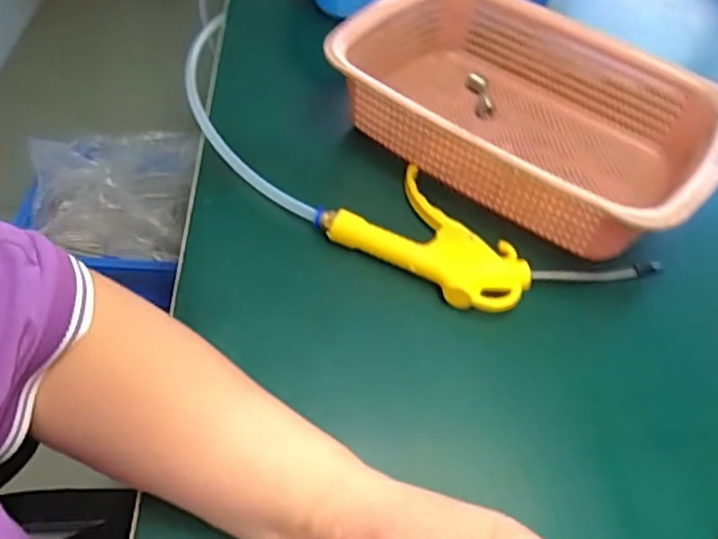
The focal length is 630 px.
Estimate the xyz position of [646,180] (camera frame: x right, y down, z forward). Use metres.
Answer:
(0.251, -0.079, 0.544)

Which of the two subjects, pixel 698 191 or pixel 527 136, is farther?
pixel 527 136

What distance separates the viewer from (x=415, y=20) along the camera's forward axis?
0.56m

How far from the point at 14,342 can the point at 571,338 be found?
12.80 inches

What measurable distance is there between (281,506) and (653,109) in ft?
1.50

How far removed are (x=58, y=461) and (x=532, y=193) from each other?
478 millimetres

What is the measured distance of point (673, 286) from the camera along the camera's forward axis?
45.1 cm

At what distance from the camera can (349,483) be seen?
0.898 feet

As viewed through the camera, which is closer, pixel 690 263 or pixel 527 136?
pixel 690 263

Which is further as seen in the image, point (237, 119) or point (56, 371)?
point (237, 119)

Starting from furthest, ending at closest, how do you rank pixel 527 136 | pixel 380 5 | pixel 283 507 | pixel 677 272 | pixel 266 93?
pixel 266 93, pixel 527 136, pixel 380 5, pixel 677 272, pixel 283 507

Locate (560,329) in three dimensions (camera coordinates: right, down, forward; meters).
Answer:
(0.135, 0.039, 0.425)

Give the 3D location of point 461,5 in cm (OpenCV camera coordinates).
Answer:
(9.7, -25.0, 57.5)

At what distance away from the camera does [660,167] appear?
0.54 meters

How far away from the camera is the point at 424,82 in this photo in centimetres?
58.2

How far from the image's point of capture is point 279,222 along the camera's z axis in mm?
462

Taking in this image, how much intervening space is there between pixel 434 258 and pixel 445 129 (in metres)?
0.09

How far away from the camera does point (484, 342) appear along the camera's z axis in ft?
1.38

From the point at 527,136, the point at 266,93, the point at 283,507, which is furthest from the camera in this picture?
the point at 266,93

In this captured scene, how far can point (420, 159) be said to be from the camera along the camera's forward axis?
0.48 m

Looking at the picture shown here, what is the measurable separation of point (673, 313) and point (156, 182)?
3.275ft

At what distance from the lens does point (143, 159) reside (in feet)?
4.16

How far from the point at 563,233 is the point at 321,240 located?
16.9cm
